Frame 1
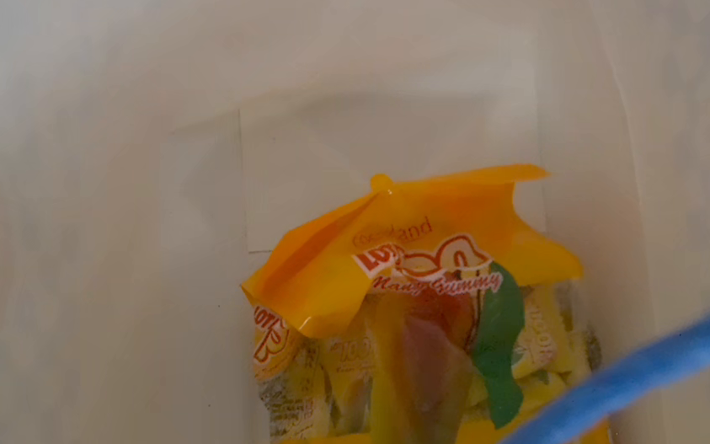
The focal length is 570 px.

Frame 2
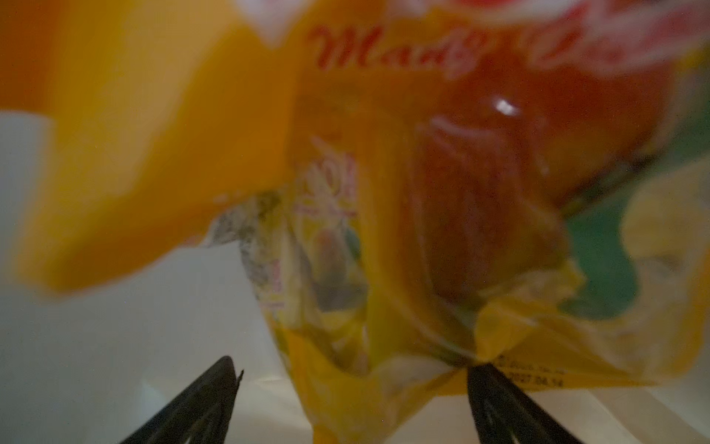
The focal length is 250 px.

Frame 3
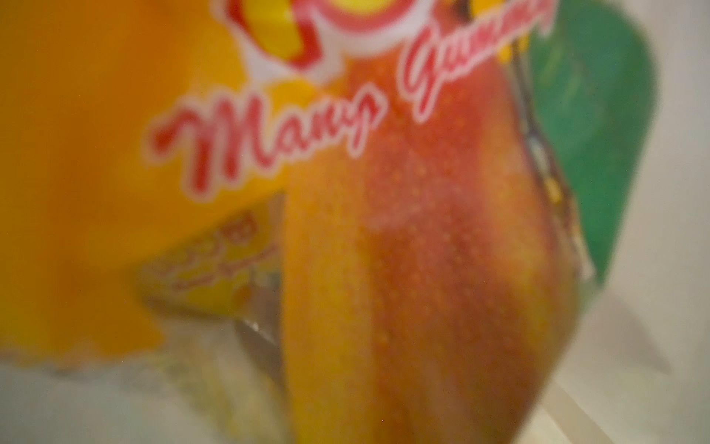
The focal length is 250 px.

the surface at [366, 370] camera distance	0.128 m
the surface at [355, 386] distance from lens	0.075 m
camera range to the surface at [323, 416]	0.126 m
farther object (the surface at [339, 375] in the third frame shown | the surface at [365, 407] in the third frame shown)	the surface at [339, 375] in the third frame shown
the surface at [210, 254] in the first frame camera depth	0.275 m
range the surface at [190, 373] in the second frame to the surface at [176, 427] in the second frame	0.103 m
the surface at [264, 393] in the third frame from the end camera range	0.238 m
